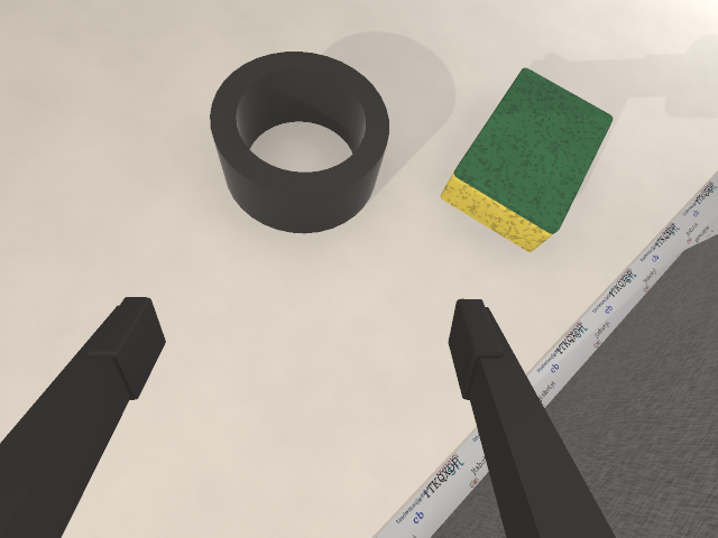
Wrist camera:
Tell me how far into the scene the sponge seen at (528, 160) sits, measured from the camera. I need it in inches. In camera coordinates, the sponge seen at (528, 160) has a depth of 10.9 in.
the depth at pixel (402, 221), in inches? The distance from the camera to pixel (402, 221) comes out to 11.4 in.
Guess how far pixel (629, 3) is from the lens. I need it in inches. The depth at pixel (629, 3) is 16.1 in.
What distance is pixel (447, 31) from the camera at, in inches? Pixel (447, 31) sits 14.3 in from the camera.
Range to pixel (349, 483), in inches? The depth at pixel (349, 483) is 8.9 in.
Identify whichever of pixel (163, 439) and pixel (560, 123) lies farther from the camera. Checking pixel (163, 439) against pixel (560, 123), the farther from the camera turns out to be pixel (560, 123).
